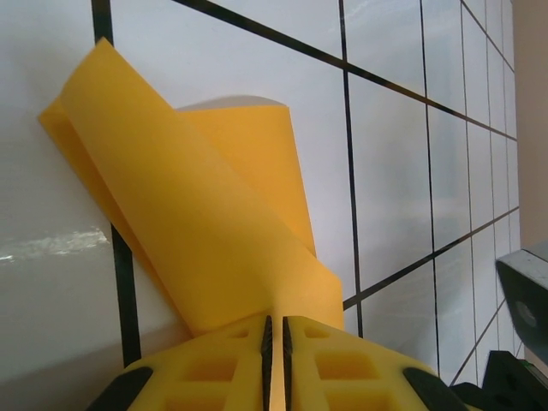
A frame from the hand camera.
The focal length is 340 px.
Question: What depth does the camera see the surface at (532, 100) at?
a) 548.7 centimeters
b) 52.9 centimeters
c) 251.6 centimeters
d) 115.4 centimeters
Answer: b) 52.9 centimeters

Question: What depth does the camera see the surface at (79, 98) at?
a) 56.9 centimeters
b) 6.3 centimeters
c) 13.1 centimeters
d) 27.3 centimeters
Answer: b) 6.3 centimeters

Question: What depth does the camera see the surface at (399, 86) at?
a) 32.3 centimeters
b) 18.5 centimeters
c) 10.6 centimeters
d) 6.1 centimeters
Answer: b) 18.5 centimeters

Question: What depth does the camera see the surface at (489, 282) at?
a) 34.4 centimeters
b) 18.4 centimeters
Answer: a) 34.4 centimeters

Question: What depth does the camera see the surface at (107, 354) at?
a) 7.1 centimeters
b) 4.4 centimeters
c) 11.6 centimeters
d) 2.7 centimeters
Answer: a) 7.1 centimeters

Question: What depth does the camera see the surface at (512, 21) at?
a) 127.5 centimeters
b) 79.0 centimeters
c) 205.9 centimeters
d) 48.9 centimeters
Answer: d) 48.9 centimeters

